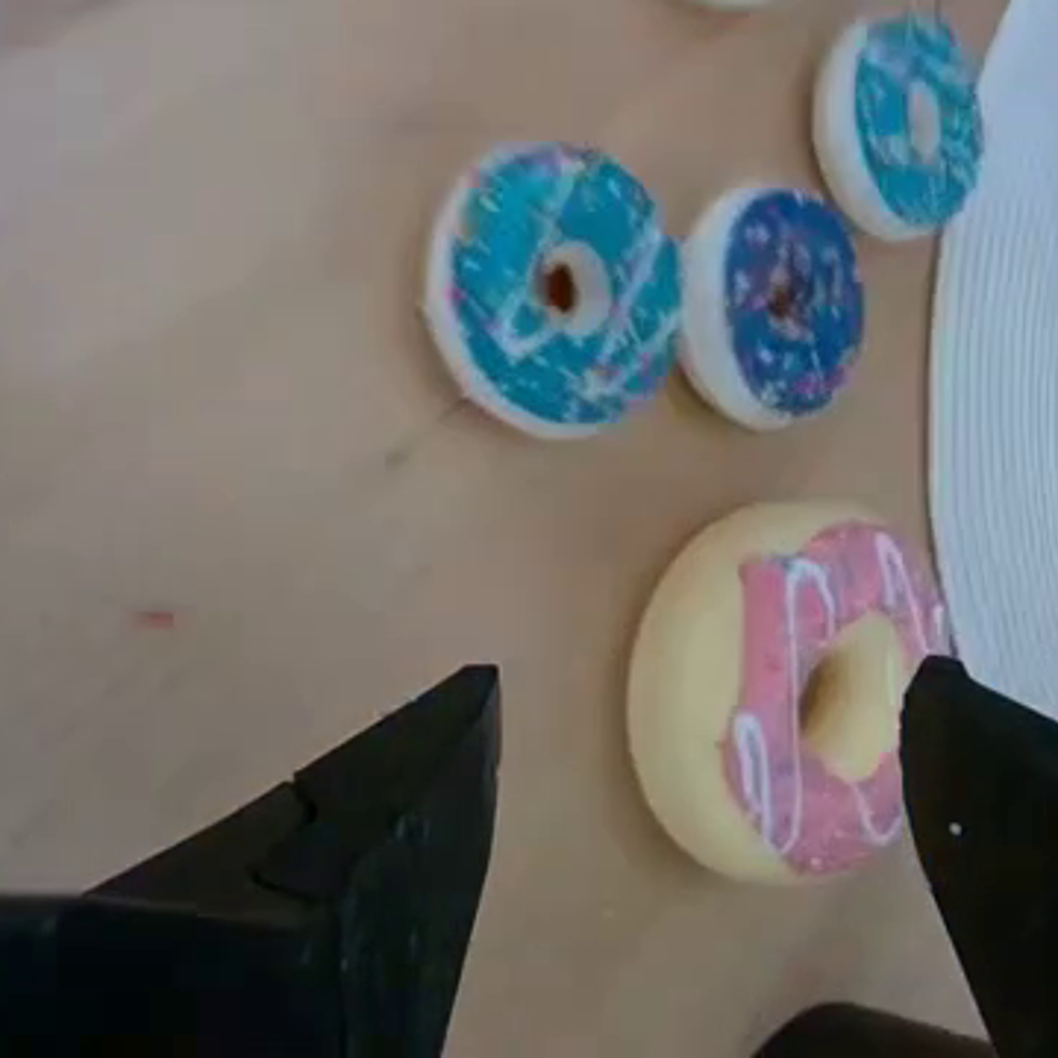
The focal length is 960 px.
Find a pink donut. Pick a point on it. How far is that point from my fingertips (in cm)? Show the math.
Where the fingertips would meet: at (669, 707), depth ≈ 11.0 cm
Pink donut: at (786, 736), depth ≈ 18.3 cm
Forward = object depth - fingertip depth = 18.3 - 11.0 = 7.3 cm
Right of the fingertips ≈ 2.9 cm
Down from the fingertips ≈ 1.9 cm
Straight-line distance = sqrt(forward^2 + right^2 + down^2) = sqrt(7.3^2 + 2.9^2 + 1.9^2) = 8.1 cm
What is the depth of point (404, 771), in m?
0.074
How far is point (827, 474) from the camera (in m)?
0.230
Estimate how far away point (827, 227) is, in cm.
19.8
